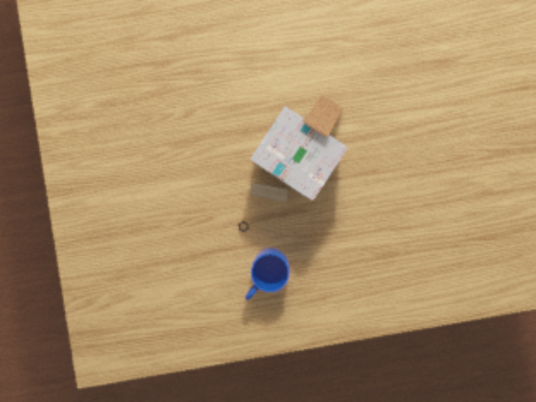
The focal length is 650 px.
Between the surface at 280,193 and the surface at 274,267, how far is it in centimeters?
14.6 centimeters
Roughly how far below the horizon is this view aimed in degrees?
87°
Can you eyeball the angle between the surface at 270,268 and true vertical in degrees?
90°
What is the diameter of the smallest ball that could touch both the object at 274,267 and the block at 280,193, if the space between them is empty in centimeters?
9.3 centimeters
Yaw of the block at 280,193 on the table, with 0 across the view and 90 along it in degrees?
11°
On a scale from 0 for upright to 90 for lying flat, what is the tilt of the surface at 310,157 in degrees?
90°
